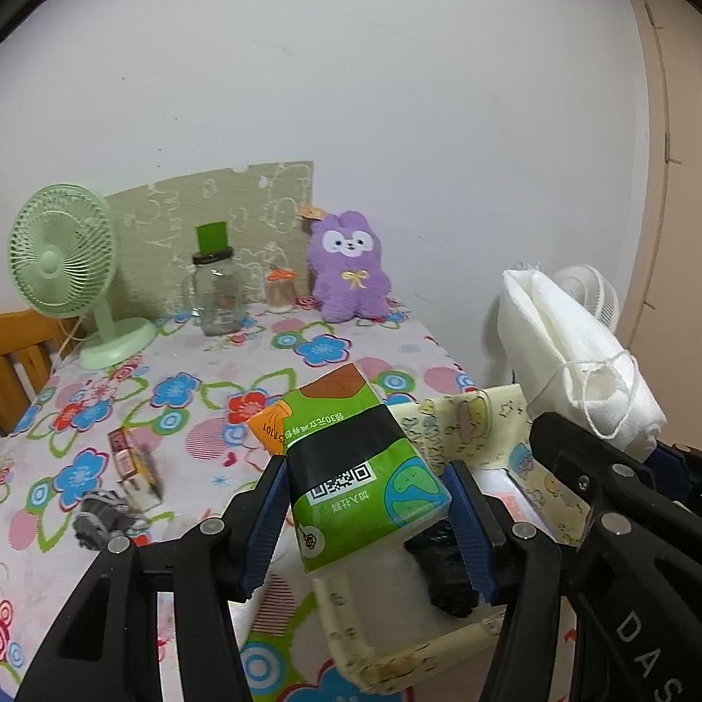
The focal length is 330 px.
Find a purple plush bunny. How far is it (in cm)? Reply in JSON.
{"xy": [348, 269], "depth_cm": 53.5}
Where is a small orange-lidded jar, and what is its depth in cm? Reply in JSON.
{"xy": [281, 288], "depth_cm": 56.1}
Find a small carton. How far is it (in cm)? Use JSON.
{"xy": [127, 459], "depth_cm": 22.5}
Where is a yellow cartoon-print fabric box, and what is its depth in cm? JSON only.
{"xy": [476, 422], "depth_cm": 23.9}
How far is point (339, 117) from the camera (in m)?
0.483
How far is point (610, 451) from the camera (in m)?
0.076
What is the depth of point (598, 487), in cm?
6.8
